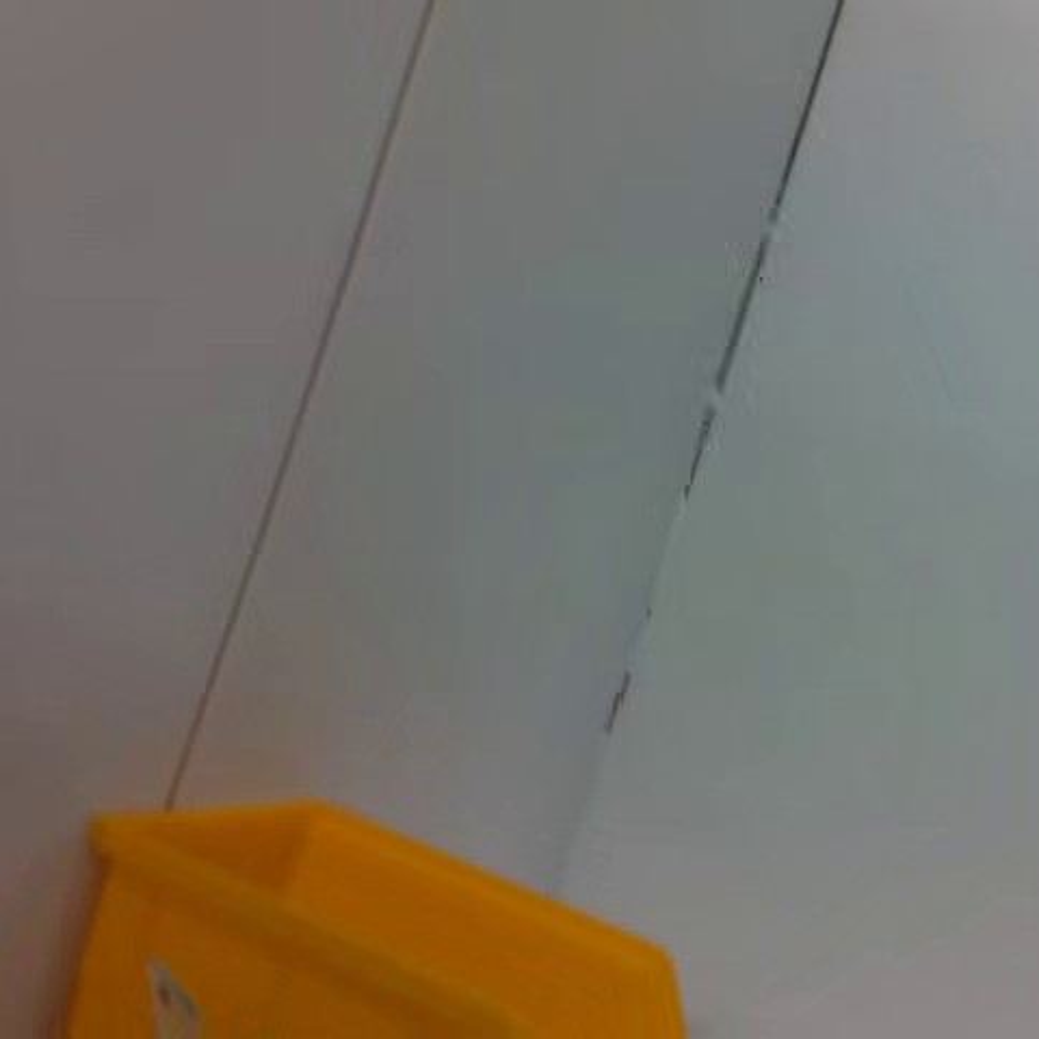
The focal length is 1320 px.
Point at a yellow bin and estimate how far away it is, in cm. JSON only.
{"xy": [291, 921], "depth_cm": 45.1}
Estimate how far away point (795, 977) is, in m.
0.818
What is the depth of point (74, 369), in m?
0.417
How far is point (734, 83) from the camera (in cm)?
75.8
